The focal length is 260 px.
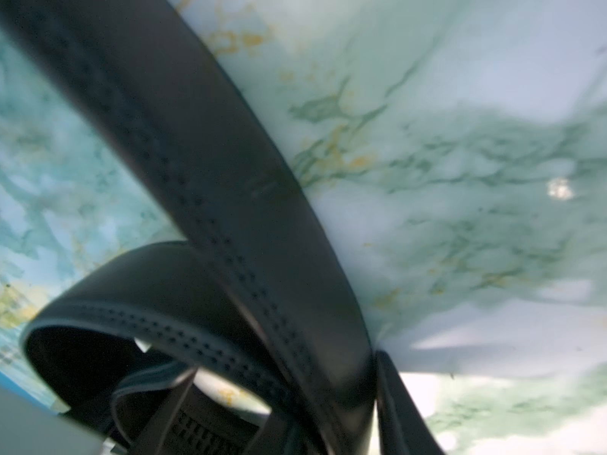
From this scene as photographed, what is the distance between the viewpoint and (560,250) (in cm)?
5.2

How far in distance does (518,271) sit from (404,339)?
0.134 feet

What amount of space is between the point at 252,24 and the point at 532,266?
85 mm

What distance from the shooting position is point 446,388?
0.284 ft

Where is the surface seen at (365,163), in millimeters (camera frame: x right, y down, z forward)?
(16, -15, 61)

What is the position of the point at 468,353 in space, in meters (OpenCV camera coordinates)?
(0.053, 0.038, 0.076)

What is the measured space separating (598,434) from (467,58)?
0.114 m

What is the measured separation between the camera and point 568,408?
2.76 inches

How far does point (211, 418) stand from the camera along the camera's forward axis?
179 mm

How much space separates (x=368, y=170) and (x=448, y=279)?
0.036 metres

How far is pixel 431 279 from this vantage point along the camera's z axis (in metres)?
0.069

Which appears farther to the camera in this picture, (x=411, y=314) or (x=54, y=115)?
(x=54, y=115)

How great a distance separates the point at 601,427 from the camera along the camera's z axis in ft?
0.225

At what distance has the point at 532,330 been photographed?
6.3cm

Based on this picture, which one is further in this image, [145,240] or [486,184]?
[145,240]

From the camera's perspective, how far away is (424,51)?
4.7 centimetres

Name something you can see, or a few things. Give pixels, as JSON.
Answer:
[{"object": "stitched strap", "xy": [235, 178]}]
